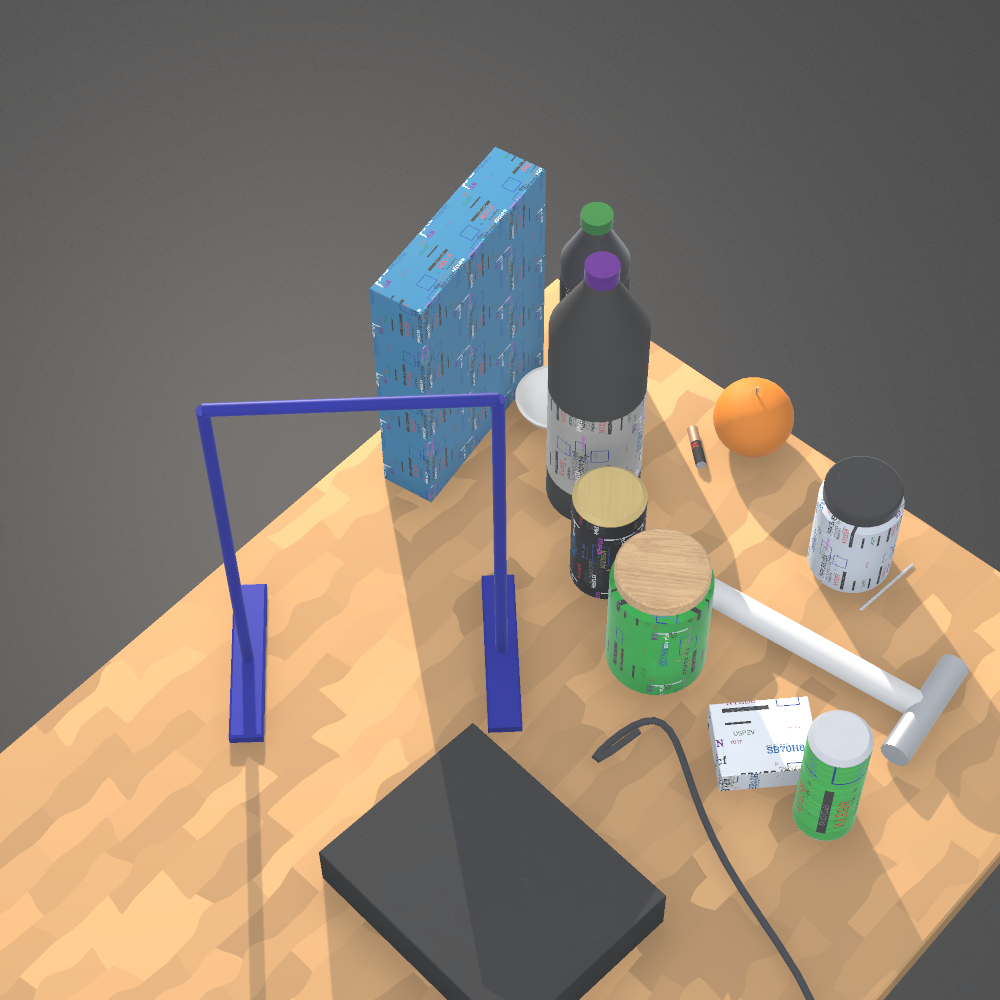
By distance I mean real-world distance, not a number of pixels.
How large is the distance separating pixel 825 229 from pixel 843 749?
1781mm

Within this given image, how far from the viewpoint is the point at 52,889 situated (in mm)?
1885

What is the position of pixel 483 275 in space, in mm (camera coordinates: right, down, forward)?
(-14, -197, 1979)

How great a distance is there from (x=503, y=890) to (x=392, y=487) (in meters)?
0.46

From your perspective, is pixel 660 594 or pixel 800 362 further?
pixel 800 362

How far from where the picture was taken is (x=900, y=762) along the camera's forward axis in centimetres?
194.2

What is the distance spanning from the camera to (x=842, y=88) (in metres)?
3.64

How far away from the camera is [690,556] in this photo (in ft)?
6.26

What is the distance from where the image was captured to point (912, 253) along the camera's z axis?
343.1cm

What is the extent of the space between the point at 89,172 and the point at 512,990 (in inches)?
82.16

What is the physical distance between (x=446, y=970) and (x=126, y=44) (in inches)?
90.58

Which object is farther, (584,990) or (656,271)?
(656,271)

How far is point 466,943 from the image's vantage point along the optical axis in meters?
1.80

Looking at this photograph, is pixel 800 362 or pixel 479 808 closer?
pixel 479 808

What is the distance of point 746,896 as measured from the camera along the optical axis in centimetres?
187.0

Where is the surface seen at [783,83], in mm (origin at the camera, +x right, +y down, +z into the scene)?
(458, -672, 3649)

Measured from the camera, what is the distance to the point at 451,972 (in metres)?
1.79
